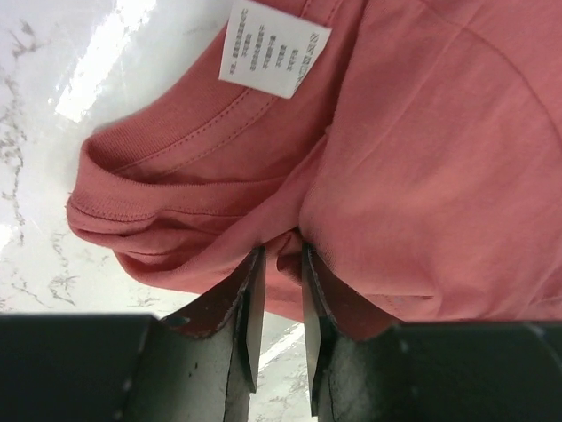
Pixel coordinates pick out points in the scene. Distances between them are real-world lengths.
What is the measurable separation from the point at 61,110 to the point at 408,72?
125mm

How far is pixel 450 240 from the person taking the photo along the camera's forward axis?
0.600 ft

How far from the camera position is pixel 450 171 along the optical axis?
0.513ft

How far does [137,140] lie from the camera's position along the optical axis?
0.13 meters

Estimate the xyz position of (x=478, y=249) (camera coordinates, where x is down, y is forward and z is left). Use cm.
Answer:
(2.1, 19.1, -11.1)

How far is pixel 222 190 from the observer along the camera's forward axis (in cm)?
14.8

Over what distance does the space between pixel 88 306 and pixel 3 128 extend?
9.7cm

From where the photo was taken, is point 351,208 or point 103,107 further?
point 351,208

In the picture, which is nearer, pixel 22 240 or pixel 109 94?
pixel 109 94

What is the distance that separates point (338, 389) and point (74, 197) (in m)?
0.12

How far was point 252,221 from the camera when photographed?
14.3 centimetres

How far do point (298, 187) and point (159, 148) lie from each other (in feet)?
0.18

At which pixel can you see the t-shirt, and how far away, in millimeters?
[423, 157], 149 millimeters

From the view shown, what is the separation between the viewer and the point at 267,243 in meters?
0.15

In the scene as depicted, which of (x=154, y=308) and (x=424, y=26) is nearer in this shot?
(x=424, y=26)

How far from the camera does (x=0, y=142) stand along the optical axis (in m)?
0.13

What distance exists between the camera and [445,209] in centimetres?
17.0

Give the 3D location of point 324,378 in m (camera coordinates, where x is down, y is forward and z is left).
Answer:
(0.040, 0.083, -0.010)
